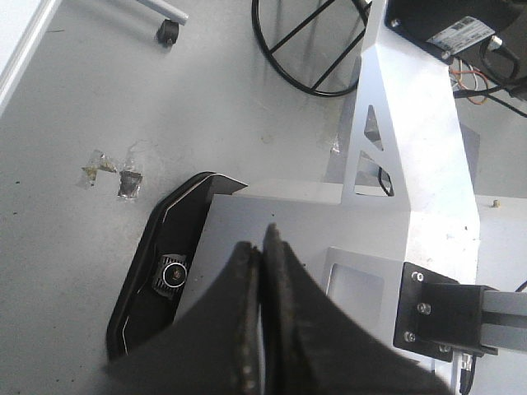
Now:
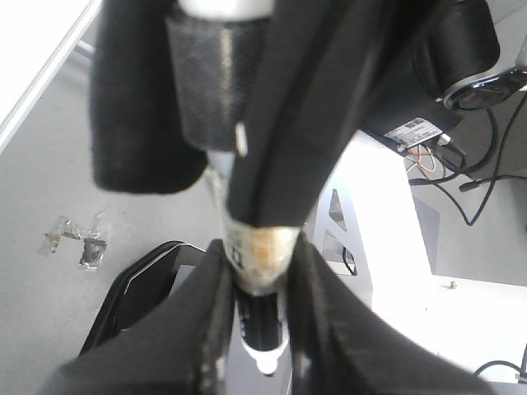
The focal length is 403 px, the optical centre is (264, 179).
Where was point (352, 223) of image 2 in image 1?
[390, 140]
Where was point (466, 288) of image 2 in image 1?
[510, 206]
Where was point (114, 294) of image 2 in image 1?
[153, 223]
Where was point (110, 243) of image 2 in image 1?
[145, 175]
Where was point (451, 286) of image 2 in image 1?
[494, 205]
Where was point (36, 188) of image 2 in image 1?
[68, 124]
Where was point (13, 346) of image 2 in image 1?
[64, 273]
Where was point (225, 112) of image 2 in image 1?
moved
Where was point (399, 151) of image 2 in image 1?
[444, 58]
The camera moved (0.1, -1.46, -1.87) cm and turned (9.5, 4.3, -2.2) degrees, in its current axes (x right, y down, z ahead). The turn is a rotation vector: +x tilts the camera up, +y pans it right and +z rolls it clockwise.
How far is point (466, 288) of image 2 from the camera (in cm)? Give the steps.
Same point in image 1: (510, 206)
Lens distortion: small
Corrected for the turn = (510, 206) rotated by (-9.5, -4.3, 2.2) degrees = (474, 281)
Parallax in x = 474 - 466 = 8 px, too small to triangulate
Estimated depth ≈ 58.7 cm
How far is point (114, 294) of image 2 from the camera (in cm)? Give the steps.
Same point in image 1: (153, 223)
Lens distortion: small
Corrected for the turn = (153, 223) rotated by (-9.5, -4.3, 2.2) degrees = (112, 289)
Parallax in y = 289 - 294 = -5 px, too small to triangulate
Estimated depth ≈ 91.9 cm
